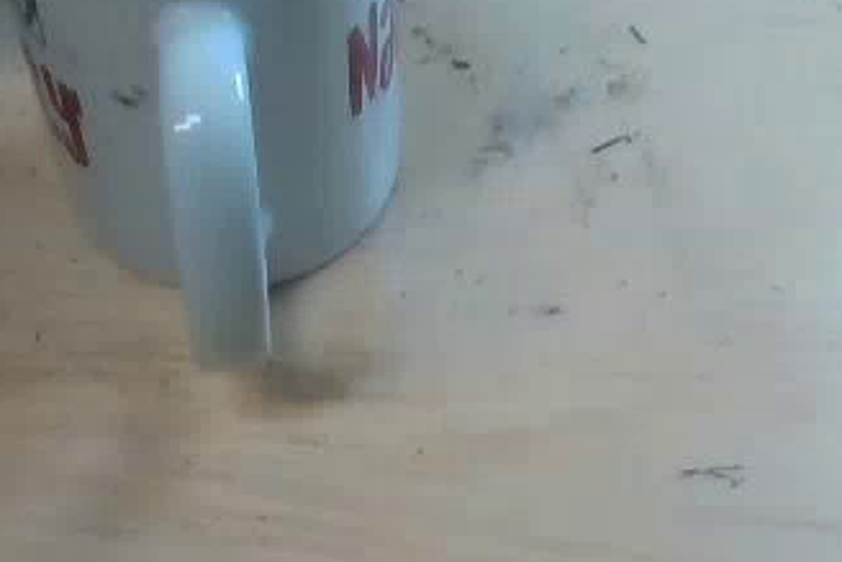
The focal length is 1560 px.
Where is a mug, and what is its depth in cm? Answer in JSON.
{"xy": [191, 44], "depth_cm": 28.3}
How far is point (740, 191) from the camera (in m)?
0.358
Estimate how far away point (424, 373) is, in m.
0.340
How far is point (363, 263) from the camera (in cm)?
35.8
